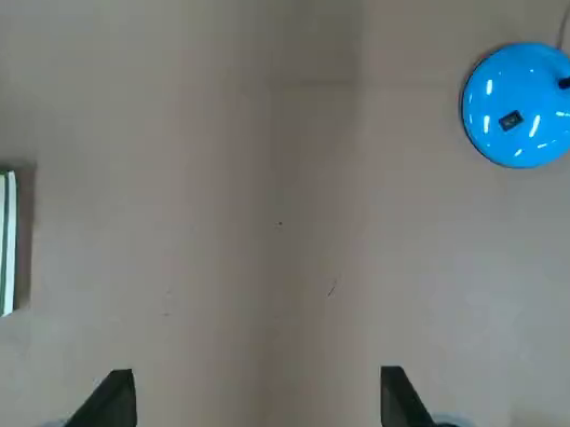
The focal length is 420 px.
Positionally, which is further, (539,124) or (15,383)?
(15,383)

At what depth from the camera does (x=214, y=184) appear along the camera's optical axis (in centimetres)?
48.7

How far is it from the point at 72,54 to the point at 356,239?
392 millimetres

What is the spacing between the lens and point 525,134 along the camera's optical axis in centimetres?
46.3

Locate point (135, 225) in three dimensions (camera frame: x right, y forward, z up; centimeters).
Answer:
(-17.6, 49.0, -1.5)

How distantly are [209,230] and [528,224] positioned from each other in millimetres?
373

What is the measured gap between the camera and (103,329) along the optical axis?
49.6 centimetres

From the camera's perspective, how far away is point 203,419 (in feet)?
1.640

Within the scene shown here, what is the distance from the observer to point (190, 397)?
499mm

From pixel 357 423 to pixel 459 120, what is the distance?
38.0cm

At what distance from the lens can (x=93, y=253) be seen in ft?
1.615

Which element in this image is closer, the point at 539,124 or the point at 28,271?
the point at 539,124

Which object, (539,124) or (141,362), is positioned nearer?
(539,124)

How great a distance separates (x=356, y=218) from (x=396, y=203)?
0.163 ft

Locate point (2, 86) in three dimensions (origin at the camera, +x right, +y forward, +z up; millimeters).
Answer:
(-328, 484, 147)

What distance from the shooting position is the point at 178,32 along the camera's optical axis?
0.480 meters

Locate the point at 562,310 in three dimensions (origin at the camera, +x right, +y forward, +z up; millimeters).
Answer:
(331, 492, -115)

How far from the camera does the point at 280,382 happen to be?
49.7 cm

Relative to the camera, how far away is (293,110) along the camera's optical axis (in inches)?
19.02

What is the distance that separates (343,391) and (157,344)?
232mm

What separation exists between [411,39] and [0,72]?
47.5 cm
